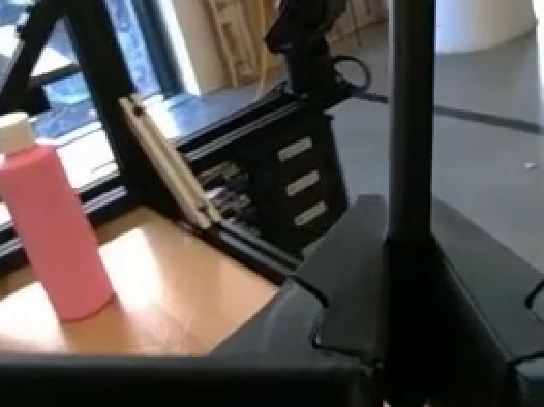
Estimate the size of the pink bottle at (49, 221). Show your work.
Actual span ≈ 16.7 cm
Edge pixels: (1, 116), (92, 313)
Span in the image = sqrt((92 - 1)^2 + (313 - 116)^2) = 217 px
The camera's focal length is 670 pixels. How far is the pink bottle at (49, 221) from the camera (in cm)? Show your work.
Distance from the camera = focal length * actual span / span in the image = 670 * 16.7 / 217 = 51.6 cm
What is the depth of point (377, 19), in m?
4.03
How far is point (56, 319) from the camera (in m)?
0.53
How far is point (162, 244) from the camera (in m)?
0.60
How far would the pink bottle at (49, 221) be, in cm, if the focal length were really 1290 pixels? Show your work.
Distance from the camera = focal length * actual span / span in the image = 1290 * 16.7 / 217 = 99.3 cm
